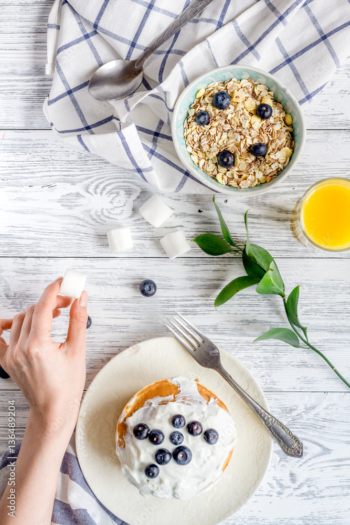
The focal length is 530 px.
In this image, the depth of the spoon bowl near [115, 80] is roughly 543 mm.
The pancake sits 490 mm from the camera.
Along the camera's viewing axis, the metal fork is 544 mm out.
